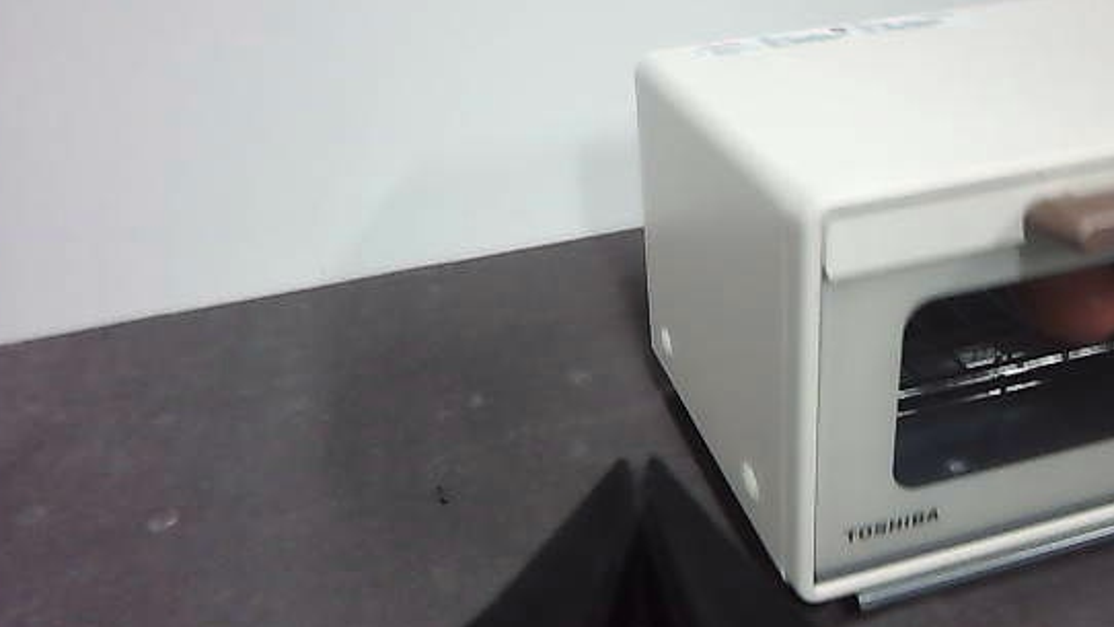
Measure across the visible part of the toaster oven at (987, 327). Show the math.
Real size ≈ 27.5 cm
Edges: (947, 12), (1017, 562)
Size in pixels = sqrt((1017 - 947)^2 + (562 - 12)^2) = 554 px
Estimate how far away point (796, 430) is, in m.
0.344
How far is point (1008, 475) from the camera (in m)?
0.385
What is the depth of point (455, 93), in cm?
68.4
